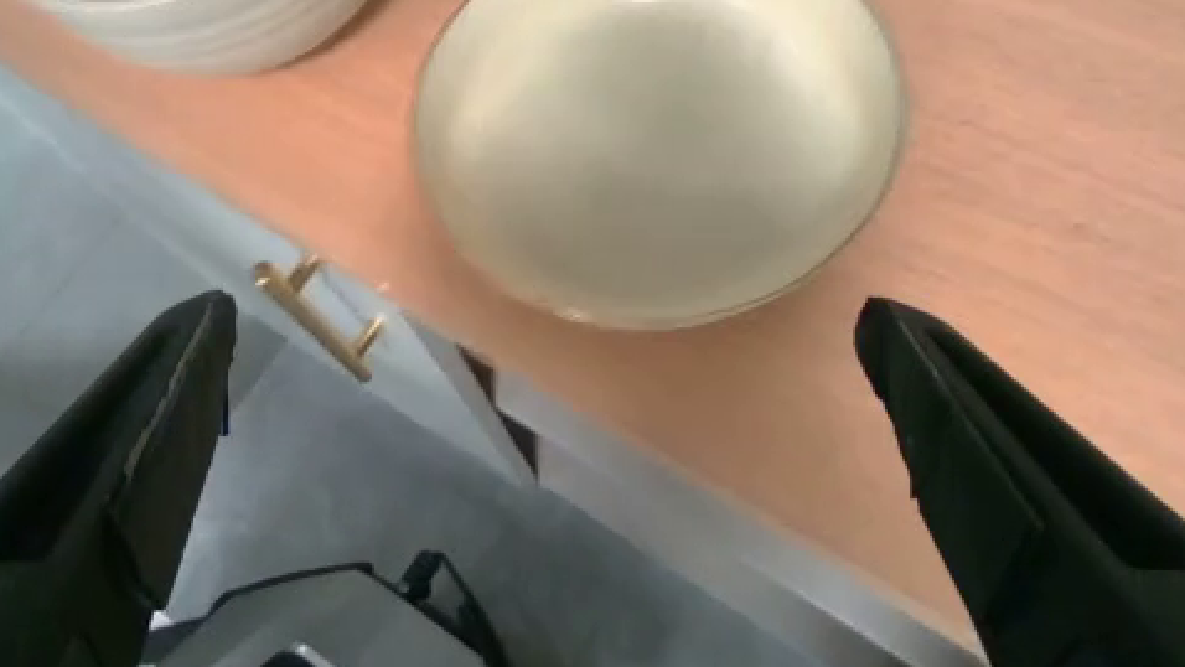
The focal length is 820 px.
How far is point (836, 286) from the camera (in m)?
0.231
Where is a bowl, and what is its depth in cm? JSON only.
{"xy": [660, 102], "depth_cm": 26.5}
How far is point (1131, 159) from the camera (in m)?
0.239
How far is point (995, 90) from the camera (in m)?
0.255
